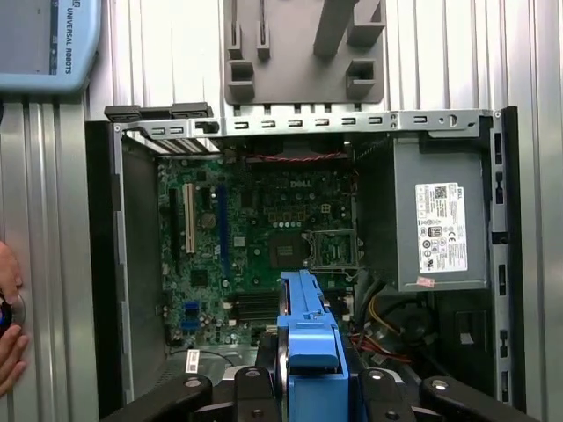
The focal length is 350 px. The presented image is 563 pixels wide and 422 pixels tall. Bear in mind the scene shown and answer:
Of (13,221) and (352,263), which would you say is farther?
(13,221)

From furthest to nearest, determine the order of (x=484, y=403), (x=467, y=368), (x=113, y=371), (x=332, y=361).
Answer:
(x=467, y=368), (x=113, y=371), (x=332, y=361), (x=484, y=403)

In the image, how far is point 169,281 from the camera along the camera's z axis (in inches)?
17.47

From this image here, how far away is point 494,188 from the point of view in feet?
0.959

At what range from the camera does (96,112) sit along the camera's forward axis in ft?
1.479

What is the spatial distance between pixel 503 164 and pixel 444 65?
230 millimetres

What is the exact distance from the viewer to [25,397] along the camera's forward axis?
18.02 inches

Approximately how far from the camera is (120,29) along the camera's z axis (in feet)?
1.476

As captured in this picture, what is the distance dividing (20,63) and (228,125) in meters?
0.329

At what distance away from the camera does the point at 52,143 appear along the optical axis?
453 mm

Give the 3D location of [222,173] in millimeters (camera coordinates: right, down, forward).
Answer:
(-76, -53, 443)

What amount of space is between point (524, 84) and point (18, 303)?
28.69 inches

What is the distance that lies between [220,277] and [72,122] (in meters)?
0.280

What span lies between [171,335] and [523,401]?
379mm

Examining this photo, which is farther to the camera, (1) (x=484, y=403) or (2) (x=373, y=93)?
(2) (x=373, y=93)

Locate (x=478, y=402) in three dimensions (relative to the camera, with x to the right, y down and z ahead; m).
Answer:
(0.055, 0.053, 0.097)

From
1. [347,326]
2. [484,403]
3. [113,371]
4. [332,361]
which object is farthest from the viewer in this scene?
[347,326]

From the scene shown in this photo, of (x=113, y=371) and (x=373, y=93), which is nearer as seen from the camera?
(x=113, y=371)

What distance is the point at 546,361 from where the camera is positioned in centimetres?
46.1

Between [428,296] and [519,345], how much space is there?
163mm

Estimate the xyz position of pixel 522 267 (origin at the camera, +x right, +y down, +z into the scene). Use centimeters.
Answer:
(20.3, 4.4, 29.1)

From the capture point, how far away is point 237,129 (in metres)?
0.284

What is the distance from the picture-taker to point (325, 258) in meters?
0.443
